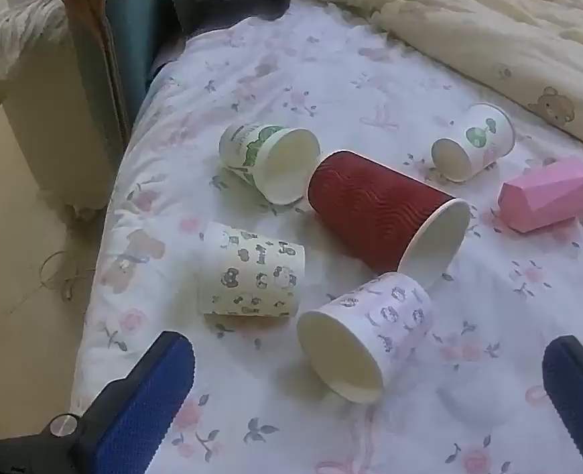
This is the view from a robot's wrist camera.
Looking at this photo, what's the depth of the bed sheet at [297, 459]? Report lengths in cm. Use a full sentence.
The photo places the bed sheet at [297, 459] at a depth of 23.3 cm.
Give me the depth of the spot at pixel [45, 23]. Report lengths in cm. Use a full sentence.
The camera is separated from the spot at pixel [45, 23] by 55.3 cm.
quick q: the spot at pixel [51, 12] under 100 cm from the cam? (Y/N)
Y
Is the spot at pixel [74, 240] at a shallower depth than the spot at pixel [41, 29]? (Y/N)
N
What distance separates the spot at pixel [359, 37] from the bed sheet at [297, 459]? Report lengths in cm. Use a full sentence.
The distance separating the spot at pixel [359, 37] and the bed sheet at [297, 459] is roughly 64.7 cm.
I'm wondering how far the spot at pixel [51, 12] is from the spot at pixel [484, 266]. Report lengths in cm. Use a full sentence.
The spot at pixel [484, 266] and the spot at pixel [51, 12] are 75.9 cm apart.
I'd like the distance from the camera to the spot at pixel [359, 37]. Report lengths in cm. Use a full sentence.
The camera sees the spot at pixel [359, 37] at a depth of 64.8 cm.
